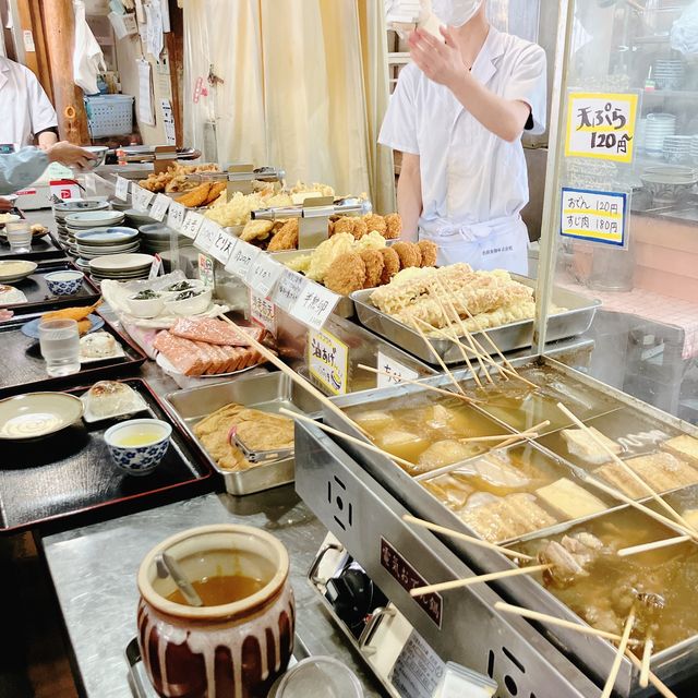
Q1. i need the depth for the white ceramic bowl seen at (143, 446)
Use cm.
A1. 154

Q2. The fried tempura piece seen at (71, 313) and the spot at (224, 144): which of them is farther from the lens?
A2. spot at (224, 144)

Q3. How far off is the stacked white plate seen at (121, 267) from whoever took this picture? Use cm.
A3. 248

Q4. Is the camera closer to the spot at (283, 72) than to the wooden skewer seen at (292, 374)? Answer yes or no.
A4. No

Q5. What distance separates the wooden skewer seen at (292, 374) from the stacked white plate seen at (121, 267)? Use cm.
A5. 138

